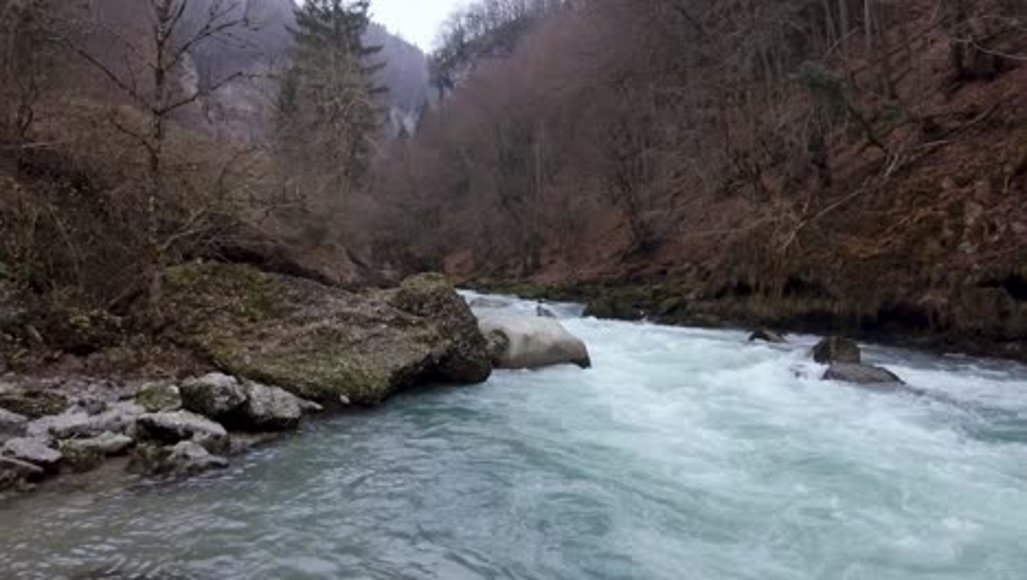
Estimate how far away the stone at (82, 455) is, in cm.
652.5
